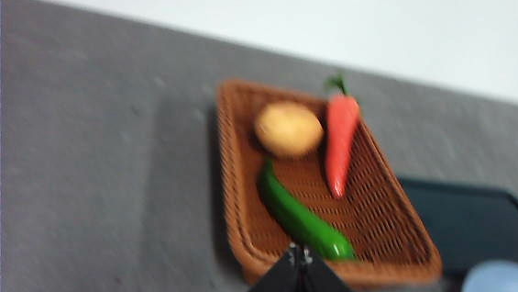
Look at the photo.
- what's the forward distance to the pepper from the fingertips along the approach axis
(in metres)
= 0.243
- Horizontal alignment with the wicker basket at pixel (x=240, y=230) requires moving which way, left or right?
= left
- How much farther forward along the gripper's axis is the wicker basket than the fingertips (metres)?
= 0.174
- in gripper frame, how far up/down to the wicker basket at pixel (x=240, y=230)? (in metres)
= 0.081 down
